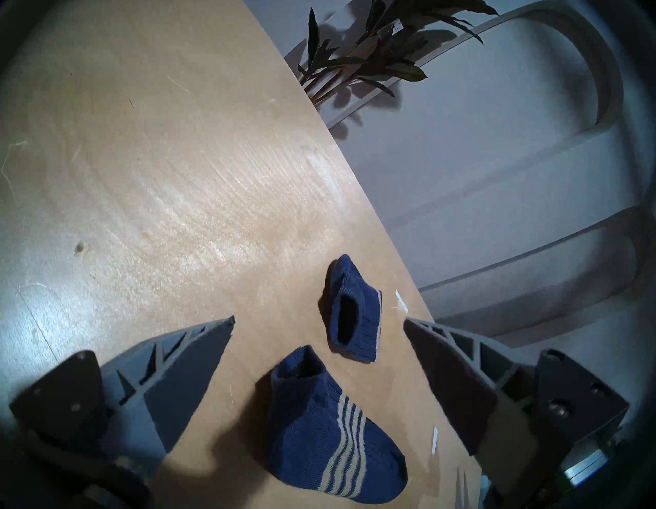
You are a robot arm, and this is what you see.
Please compare the surface at (364, 23) and the surface at (421, 231) and say which is nearer to the camera. Reply in plain English.
=> The surface at (364, 23) is closer to the camera.
Please compare the surface at (195, 428) and the surface at (487, 110) and say which is nearer to the camera. Reply in plain English.
=> That would be the surface at (195, 428).
Check which of the surface at (327, 465) and the surface at (510, 295) is farther from the camera. Reply in plain English.
=> The surface at (510, 295) is the more distant one.
Let me know whether the surface at (192, 159) is farther from the camera than 110 mm. Return a boolean.
=> true
